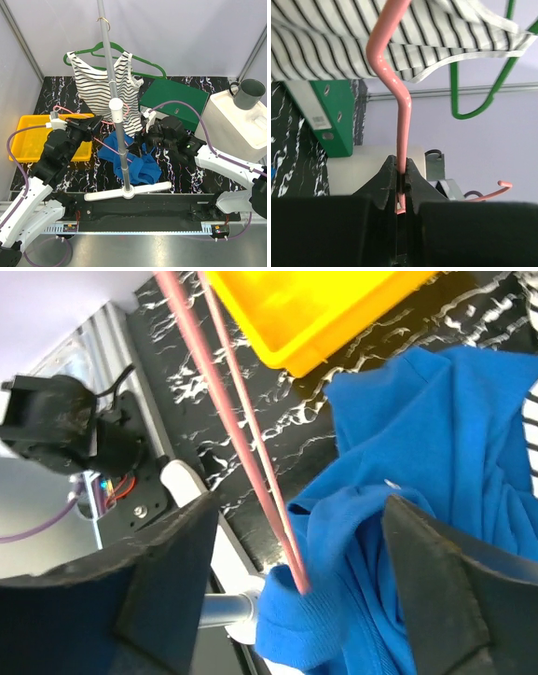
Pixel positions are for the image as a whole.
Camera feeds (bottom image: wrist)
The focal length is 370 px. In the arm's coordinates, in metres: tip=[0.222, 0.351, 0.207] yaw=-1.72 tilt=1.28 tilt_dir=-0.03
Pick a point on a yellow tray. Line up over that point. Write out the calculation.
Yellow tray: at (327, 284)
Going straight down, the gripper lands at: (366, 544)
Gap right in the picture ≈ -0.036 m
Gap up in the picture ≈ 0.311 m
Picture right, in the arm's axes = (cos(yaw), sin(yaw)) = (cos(-1.72), sin(-1.72)) = (-0.149, -0.989)
Picture up, in the arm's axes = (-sin(yaw), cos(yaw)) = (0.989, -0.149)
Move = gap right × picture right + gap up × picture up = -0.036 × (-0.149, -0.989) + 0.311 × (0.989, -0.149) = (0.313, -0.011) m
Target = tip + move = (0.222, 0.351) + (0.313, -0.011) = (0.535, 0.340) m
Length of the move = √(0.313² + (-0.011)²) = 0.313 m
Already lined up (within 0.02 m)? 0.313 ≥ 0.02, so no
